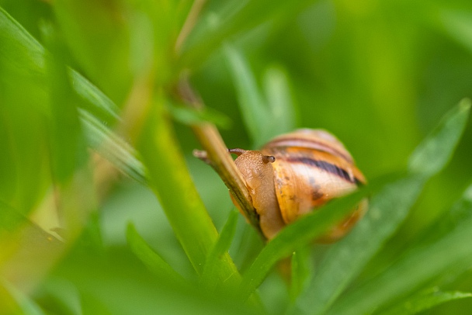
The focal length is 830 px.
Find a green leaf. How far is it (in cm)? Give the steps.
Position in the image: (300, 237)
Opposite edges: (242, 283), (379, 182)
Span in the image = √((379 − 242)² + (283 − 182)²) = 170 px
Actual span ≈ 2.2 cm
Depth = focal length × actual span / span in the image = 830 × 2.2 / 170 = 10.7 cm
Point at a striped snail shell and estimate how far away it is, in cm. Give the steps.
Position in the image: (300, 178)
Opposite edges: (244, 177), (365, 181)
Span in the image = √((365 − 244)² + (181 − 177)²) = 121 px
Actual span ≈ 2.0 cm
Depth = focal length × actual span / span in the image = 830 × 2.0 / 121 = 13.7 cm
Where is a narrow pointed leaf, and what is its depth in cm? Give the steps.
Position in the image: (248, 97)
Opposite edges: (232, 46), (263, 143)
Span in the image = √((263 − 232)² + (143 − 46)²) = 102 px
Actual span ≈ 2.0 cm
Depth = focal length × actual span / span in the image = 830 × 2.0 / 102 = 16.3 cm
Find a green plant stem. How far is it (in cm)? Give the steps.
Position in the image: (178, 192)
Opposite edges: (147, 115), (222, 280)
Span in the image = √((222 − 147)² + (280 − 115)²) = 181 px
Actual span ≈ 2.3 cm
Depth = focal length × actual span / span in the image = 830 × 2.3 / 181 = 10.5 cm
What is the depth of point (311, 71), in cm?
21.6
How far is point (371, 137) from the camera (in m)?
0.20
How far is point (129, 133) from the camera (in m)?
0.10
